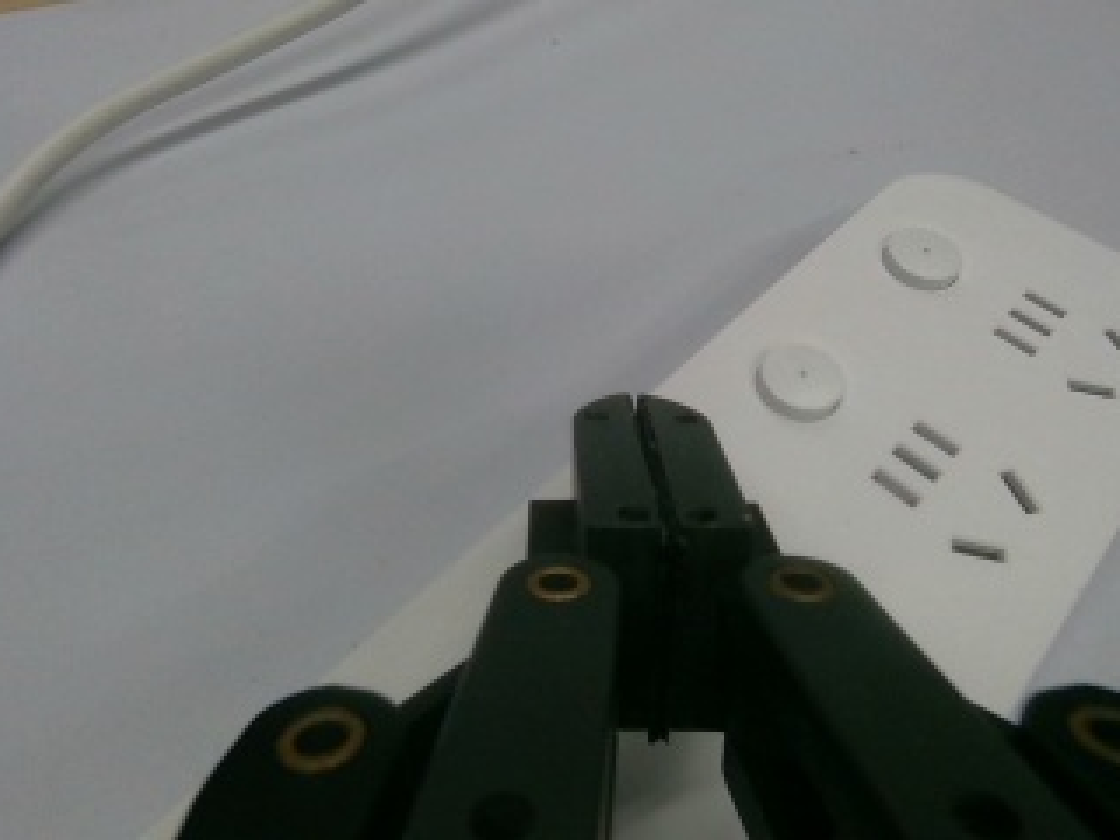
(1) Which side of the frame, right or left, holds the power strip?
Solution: right
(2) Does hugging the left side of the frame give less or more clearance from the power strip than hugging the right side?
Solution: more
